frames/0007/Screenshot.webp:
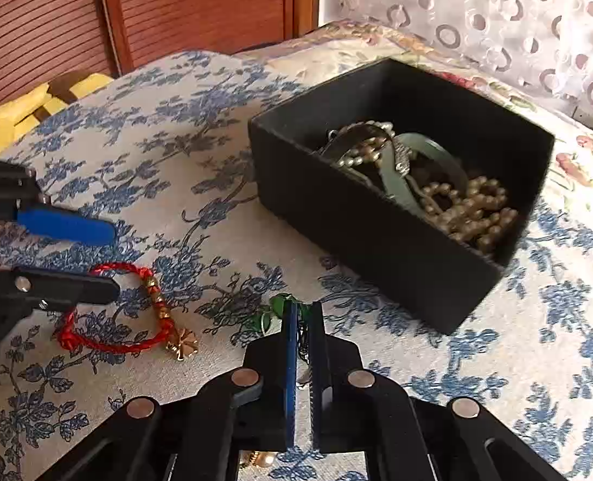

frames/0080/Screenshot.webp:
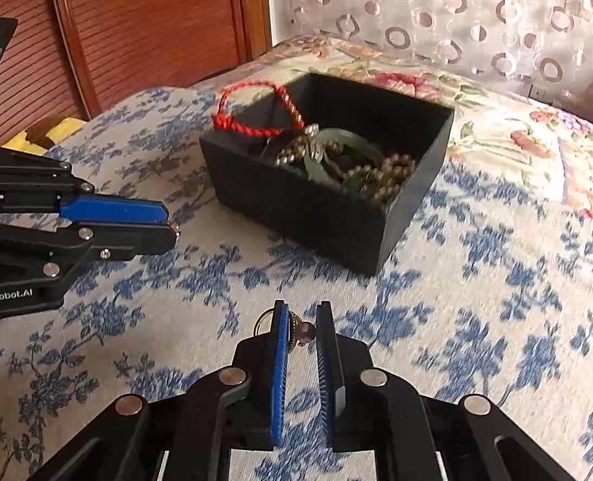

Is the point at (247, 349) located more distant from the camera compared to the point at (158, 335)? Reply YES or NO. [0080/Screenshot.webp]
NO

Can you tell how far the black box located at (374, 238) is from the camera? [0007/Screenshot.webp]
~132 millimetres

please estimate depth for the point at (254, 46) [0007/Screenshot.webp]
~1062 millimetres

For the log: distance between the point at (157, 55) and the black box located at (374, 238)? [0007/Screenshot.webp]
~955 millimetres

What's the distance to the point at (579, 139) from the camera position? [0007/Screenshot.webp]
~756 millimetres

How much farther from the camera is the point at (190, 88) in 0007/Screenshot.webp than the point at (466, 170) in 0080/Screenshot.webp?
51 millimetres

